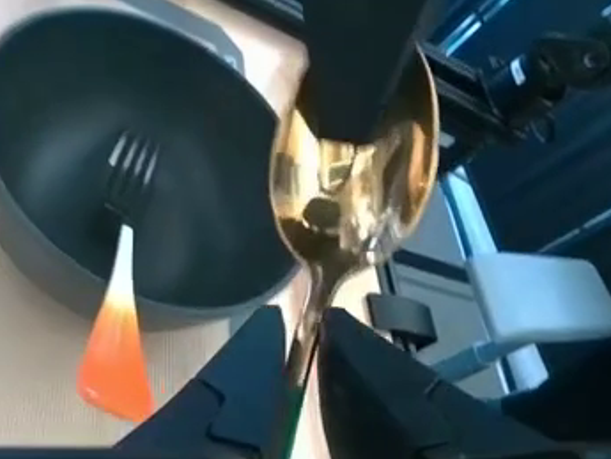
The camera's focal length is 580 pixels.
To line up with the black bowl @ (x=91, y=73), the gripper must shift left.
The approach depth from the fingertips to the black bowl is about 0.186 metres.
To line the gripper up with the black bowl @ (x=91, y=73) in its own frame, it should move 0.086 metres left and 0.035 metres up.
